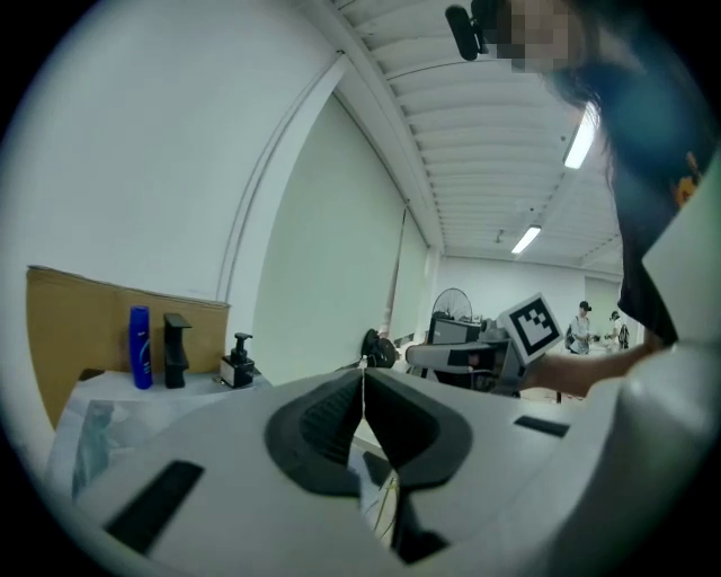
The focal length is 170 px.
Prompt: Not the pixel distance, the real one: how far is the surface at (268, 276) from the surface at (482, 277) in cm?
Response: 446.7cm

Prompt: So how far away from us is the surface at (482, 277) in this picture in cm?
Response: 365.2cm

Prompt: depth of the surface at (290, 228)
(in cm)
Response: 80.1cm

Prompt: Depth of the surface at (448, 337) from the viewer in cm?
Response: 105.0cm

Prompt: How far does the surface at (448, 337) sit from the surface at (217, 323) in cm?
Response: 121.7cm

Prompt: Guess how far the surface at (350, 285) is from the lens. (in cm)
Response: 135.0cm

